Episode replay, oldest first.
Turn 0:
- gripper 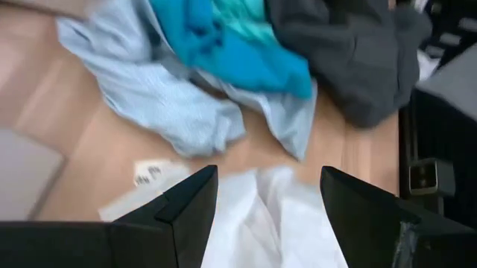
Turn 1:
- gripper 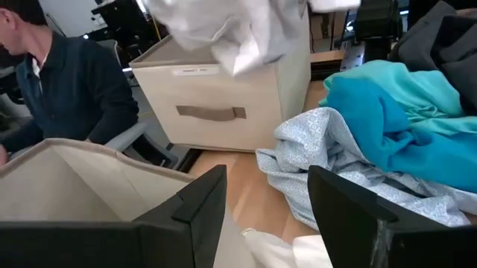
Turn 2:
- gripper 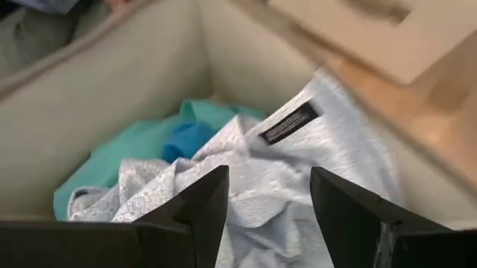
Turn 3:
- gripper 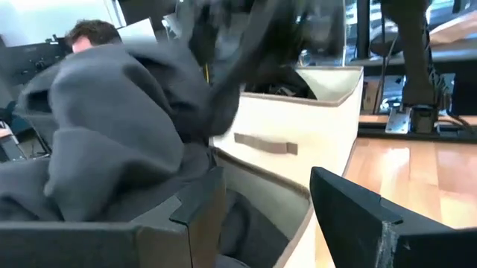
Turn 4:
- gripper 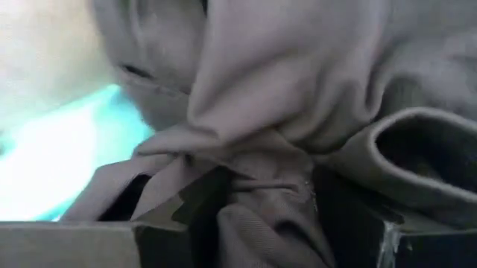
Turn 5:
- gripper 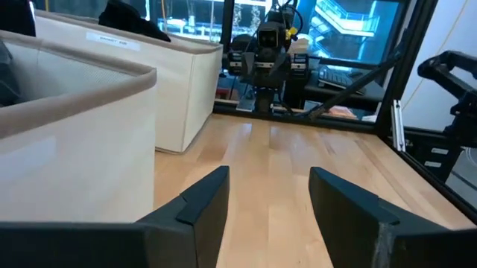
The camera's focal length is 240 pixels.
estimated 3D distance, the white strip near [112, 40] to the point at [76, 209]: 38.9 cm.
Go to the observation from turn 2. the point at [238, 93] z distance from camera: 33.9 cm.
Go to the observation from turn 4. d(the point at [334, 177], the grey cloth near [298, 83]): 3.8 cm.
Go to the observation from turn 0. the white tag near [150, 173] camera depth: 33.7 cm.
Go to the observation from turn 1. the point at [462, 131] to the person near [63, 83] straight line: 118.8 cm.
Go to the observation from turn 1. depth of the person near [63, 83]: 94.4 cm.
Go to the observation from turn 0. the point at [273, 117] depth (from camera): 36.3 cm.
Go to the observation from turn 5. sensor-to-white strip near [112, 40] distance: 42.4 cm.
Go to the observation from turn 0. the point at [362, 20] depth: 33.5 cm.
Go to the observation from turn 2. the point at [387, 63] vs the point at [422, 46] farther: The point at [387, 63].
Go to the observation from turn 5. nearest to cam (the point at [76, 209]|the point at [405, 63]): The point at [76, 209].
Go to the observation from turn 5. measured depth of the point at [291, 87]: 110.2 cm.
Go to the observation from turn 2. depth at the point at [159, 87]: 27.7 cm.
